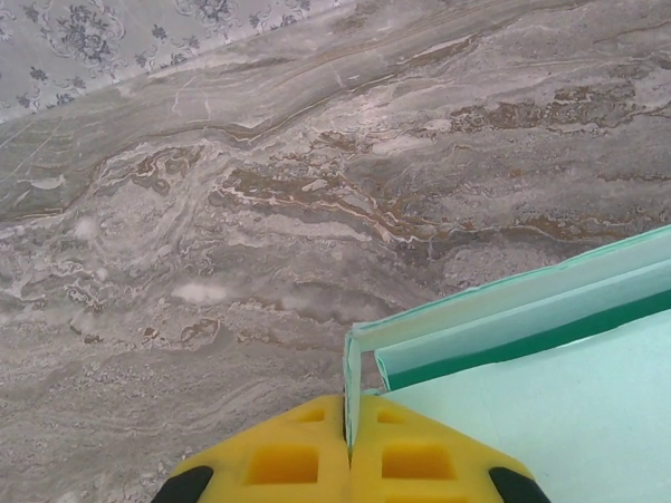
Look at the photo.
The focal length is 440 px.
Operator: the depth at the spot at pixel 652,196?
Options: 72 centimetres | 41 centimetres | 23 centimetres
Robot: 23 centimetres
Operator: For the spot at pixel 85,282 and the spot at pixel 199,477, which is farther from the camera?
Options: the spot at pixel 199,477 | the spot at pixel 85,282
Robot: the spot at pixel 85,282
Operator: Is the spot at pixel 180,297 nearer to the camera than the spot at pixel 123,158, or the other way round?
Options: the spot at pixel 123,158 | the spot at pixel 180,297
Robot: the spot at pixel 180,297
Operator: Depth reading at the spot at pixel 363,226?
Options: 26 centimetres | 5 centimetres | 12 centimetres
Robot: 26 centimetres
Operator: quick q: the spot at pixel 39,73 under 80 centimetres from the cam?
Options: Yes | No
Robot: Yes
